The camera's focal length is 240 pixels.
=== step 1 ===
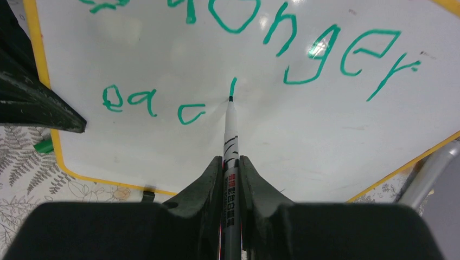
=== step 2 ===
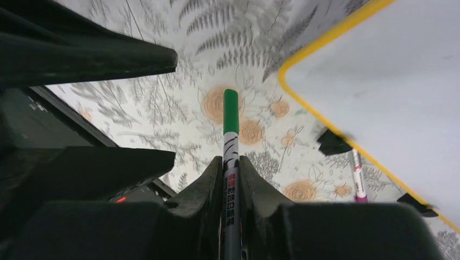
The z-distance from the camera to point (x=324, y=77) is 172 mm.
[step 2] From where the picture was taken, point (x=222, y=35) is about 207 mm away.
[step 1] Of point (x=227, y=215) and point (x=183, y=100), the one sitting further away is point (x=183, y=100).
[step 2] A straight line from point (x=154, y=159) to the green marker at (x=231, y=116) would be 66 mm long.
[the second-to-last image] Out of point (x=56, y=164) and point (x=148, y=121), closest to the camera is point (x=148, y=121).
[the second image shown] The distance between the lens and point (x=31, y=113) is 229 mm.
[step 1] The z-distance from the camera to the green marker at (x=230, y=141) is 153 mm.
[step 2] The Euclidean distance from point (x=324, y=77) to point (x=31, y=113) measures 273 mm.
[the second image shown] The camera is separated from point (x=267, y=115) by 241 mm.
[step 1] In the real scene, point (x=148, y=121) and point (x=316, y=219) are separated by 183 mm, point to point.
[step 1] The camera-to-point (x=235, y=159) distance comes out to 140 mm.
